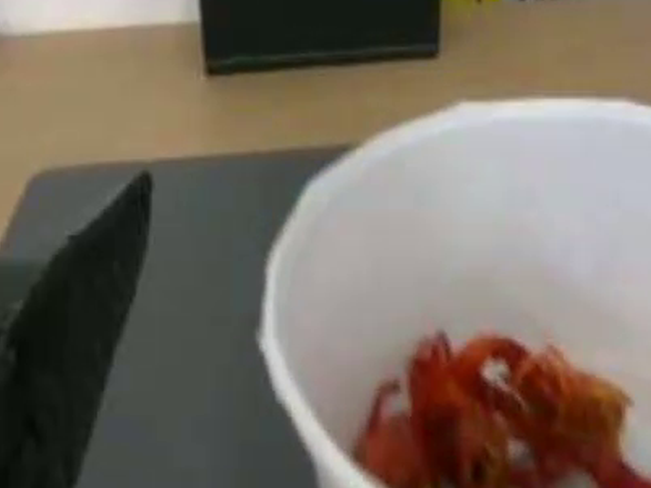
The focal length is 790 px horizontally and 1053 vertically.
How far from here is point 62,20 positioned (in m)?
0.764

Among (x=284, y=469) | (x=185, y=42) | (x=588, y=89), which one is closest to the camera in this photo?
(x=284, y=469)

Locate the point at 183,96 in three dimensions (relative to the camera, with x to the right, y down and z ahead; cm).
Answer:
(-11.1, -8.9, 64.0)

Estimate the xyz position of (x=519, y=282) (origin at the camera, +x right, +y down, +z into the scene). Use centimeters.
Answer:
(8.7, 1.3, 34.7)

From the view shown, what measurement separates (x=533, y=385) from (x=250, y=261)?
19.9 cm

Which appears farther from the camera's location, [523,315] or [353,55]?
[353,55]

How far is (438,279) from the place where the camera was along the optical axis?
1.123 ft

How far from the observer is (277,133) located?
1.905ft

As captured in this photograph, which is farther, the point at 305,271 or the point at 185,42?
the point at 185,42

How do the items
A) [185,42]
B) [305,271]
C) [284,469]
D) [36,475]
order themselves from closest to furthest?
1. [36,475]
2. [305,271]
3. [284,469]
4. [185,42]

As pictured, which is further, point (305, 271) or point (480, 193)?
point (480, 193)

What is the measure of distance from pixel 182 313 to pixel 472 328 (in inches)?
6.43

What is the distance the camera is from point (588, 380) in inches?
12.19

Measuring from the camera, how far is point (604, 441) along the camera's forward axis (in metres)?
0.299

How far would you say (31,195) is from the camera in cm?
52.7

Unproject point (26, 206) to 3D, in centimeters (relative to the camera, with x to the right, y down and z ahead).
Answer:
(-18.9, -1.8, 51.8)

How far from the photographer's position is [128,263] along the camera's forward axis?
12.5cm

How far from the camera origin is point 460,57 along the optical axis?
668mm

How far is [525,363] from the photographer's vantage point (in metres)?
0.316

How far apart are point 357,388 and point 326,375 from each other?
0.078ft

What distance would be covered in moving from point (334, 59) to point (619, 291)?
373mm

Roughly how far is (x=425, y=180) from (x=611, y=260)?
0.086 m

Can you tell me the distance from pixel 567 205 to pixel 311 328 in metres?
0.134
